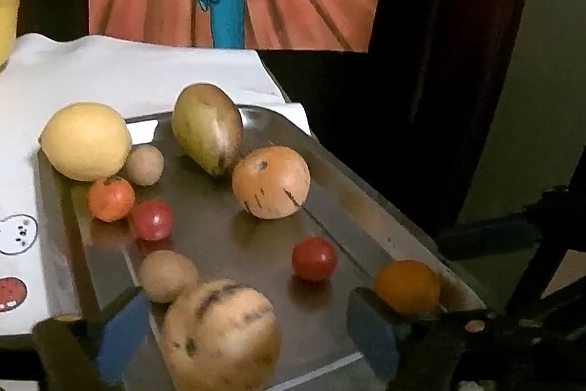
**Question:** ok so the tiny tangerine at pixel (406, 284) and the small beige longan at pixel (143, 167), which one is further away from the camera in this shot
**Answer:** The small beige longan

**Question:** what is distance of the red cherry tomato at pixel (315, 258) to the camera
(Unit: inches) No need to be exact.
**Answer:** 9 in

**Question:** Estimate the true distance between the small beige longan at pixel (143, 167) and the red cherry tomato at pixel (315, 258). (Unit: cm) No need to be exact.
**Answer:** 13 cm

